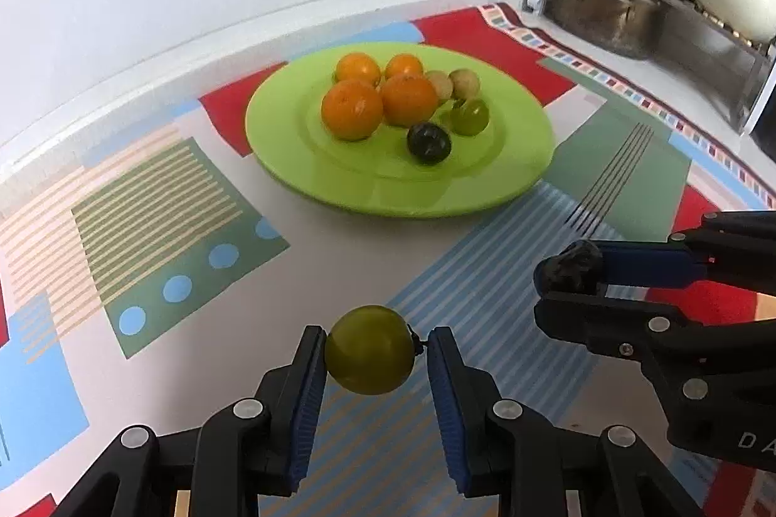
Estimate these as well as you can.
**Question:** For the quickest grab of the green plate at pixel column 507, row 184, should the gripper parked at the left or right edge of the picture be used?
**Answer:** right

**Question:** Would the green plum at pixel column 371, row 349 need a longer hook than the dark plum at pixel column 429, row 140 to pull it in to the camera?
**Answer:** no

